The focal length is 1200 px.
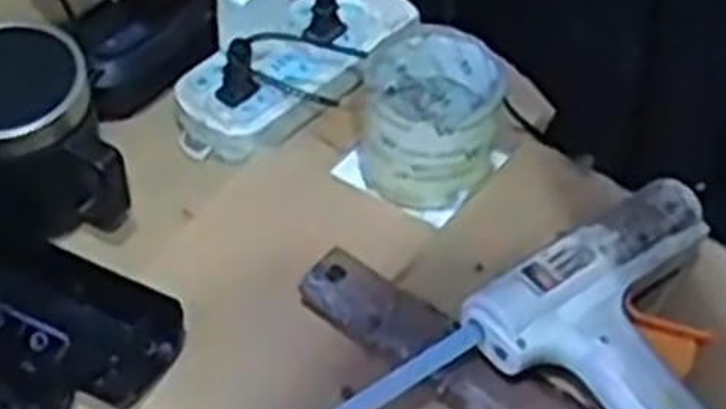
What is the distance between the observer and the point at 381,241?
2.569ft

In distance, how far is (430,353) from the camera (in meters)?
0.68

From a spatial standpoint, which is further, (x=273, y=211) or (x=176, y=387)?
(x=273, y=211)

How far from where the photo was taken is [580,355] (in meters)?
0.66

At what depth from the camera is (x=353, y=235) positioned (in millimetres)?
784

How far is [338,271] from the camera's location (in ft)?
2.37

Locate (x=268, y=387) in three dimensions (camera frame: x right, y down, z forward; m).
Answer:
(-0.055, 0.107, 0.698)

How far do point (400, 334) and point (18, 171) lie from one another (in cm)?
25.2

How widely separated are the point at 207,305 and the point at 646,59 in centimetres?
51.0

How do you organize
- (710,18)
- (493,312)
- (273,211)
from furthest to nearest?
1. (710,18)
2. (273,211)
3. (493,312)

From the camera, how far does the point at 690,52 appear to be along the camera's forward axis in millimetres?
1046

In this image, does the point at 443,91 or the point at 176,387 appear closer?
the point at 176,387

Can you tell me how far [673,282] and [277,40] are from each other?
0.31 m

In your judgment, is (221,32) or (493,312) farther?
(221,32)

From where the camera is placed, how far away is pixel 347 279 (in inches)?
28.19

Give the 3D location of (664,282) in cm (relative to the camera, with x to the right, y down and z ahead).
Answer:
(18.6, 4.9, 76.8)

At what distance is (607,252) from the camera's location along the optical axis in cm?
70.1

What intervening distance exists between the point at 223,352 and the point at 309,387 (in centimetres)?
5.8

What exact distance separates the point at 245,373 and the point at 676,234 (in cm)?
26.7

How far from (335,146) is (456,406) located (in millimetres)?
238

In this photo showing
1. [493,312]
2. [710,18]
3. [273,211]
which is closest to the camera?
[493,312]

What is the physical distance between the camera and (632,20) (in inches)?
41.80

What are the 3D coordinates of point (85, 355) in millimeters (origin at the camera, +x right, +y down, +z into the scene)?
(-165, 89, 701)
